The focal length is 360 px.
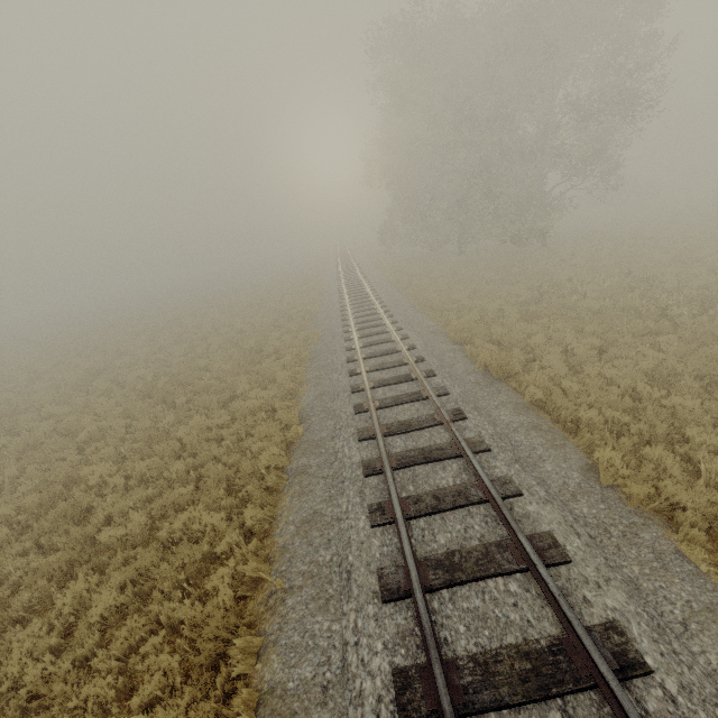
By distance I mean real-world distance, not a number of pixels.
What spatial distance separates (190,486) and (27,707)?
3.76m

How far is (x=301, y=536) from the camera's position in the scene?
19.9 feet

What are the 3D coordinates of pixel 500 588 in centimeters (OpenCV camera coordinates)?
(177, 287, 449)

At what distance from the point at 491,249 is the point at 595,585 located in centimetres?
3164

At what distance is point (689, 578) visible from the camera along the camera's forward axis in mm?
4344

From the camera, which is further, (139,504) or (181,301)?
(181,301)

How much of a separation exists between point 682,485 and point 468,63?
1221 inches

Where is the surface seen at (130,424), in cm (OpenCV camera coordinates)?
(-793, 228, 1247)

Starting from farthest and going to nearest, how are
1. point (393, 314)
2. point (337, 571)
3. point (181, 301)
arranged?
point (181, 301)
point (393, 314)
point (337, 571)

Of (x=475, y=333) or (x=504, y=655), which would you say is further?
(x=475, y=333)

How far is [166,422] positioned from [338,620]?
8876mm

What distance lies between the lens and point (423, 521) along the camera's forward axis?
5.67 m

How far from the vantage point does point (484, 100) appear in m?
23.0

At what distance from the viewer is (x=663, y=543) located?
4809 millimetres

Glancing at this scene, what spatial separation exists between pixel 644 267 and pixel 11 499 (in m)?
24.7

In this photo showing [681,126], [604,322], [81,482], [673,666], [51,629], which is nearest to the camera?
[673,666]

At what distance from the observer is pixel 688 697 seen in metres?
3.28

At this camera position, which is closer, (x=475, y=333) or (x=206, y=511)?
(x=206, y=511)

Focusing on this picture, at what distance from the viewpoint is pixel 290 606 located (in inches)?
196

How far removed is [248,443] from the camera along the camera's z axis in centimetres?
948
